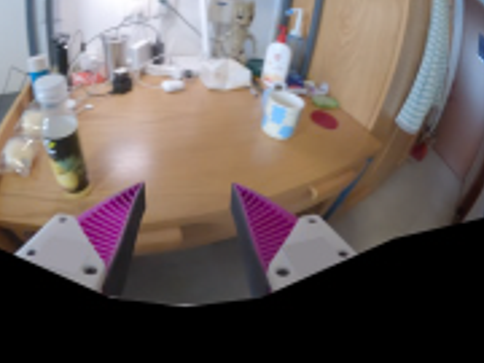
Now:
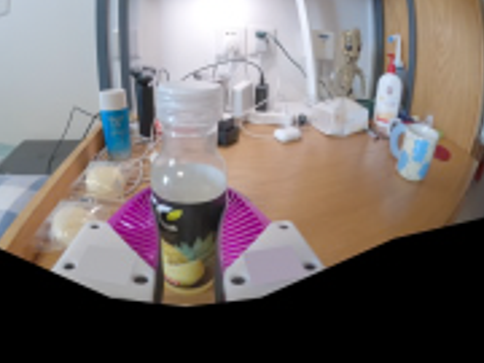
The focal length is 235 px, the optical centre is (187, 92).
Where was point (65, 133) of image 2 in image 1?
[6, 87]
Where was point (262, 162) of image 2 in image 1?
[145, 107]
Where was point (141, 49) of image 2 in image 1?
[62, 13]
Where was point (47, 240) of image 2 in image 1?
[3, 166]
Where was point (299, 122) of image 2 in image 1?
[187, 75]
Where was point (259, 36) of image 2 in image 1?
[161, 1]
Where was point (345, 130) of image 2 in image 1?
[226, 85]
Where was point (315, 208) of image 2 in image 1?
[172, 143]
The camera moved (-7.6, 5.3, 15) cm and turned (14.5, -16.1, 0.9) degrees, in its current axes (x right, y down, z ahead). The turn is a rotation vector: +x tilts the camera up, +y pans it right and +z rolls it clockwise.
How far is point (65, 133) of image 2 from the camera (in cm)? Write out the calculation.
Match in image 1: (6, 87)
Lens distortion: too large to triangulate
Estimated depth ~ 69.4 cm
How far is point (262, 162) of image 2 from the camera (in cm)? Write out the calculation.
Match in image 1: (145, 107)
Lens distortion: too large to triangulate
Estimated depth ~ 39.2 cm
